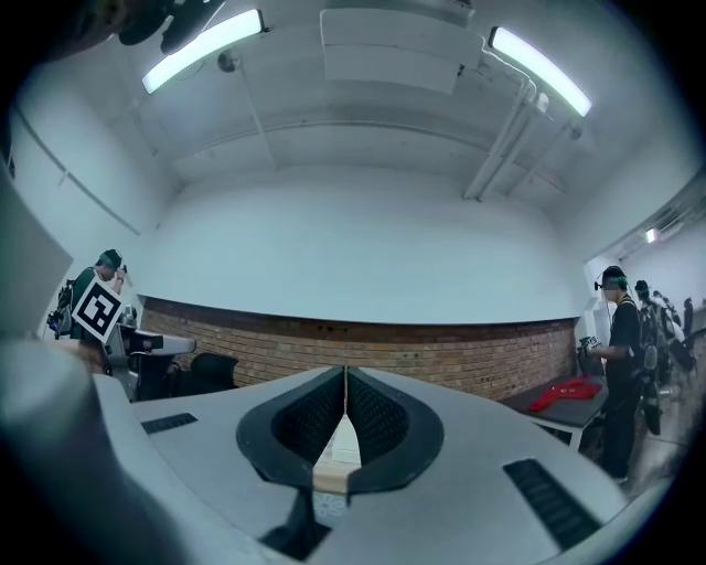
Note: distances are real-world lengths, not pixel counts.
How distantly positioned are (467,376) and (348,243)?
1.461 metres

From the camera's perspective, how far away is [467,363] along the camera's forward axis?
3.675 feet

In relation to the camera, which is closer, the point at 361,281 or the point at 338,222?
the point at 361,281

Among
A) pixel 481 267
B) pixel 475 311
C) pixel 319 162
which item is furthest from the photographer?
pixel 319 162

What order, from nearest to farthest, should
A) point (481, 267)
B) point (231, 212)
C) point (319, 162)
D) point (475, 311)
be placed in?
point (475, 311), point (481, 267), point (231, 212), point (319, 162)

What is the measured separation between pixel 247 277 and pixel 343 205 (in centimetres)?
102.7

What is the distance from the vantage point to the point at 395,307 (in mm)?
1137

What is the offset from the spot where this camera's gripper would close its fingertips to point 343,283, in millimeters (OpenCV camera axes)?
(-43, -53, 1084)

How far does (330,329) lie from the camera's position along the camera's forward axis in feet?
4.006

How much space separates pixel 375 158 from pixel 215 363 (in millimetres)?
2274

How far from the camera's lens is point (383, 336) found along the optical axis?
1.207m

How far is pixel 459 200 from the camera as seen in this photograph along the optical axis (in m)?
1.525

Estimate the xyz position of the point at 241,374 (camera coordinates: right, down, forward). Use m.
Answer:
(-0.860, 0.720, 1.076)

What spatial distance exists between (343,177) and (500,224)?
71.38 inches

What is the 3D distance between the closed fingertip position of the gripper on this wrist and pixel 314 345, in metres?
1.176

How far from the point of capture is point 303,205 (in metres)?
1.434

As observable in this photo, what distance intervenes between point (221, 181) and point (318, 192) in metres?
1.407

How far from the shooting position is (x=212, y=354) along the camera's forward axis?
32.40 inches

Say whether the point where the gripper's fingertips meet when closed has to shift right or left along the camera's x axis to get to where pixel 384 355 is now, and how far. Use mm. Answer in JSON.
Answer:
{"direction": "right", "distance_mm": 256}

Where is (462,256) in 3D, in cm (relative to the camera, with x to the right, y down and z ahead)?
(97.9, -23.2, 128.8)

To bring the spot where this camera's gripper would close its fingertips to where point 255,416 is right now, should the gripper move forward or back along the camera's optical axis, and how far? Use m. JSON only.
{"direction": "back", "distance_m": 0.062}

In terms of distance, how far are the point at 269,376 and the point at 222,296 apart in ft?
2.401

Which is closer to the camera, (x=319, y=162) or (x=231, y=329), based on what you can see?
(x=231, y=329)

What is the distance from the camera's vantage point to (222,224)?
137.4cm

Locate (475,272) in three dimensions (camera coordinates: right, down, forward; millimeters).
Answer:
(1083, -96, 1242)

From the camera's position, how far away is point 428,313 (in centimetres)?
112.2
